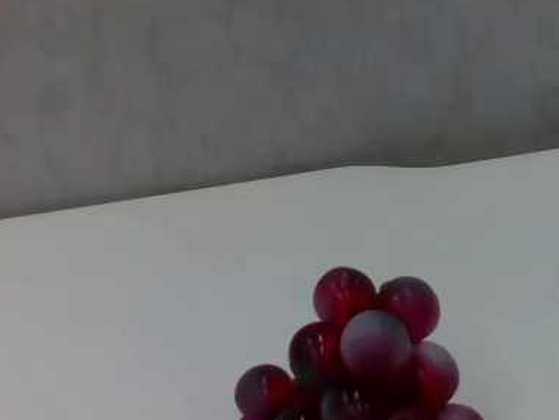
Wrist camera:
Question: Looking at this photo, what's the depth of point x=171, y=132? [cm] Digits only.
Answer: 47.3

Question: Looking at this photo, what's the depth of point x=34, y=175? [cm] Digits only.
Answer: 47.8

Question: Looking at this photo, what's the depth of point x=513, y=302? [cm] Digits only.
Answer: 33.5

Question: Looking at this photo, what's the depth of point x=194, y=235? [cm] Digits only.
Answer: 42.0

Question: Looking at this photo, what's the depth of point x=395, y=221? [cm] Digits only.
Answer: 40.6

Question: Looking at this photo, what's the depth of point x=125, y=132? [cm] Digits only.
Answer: 47.1

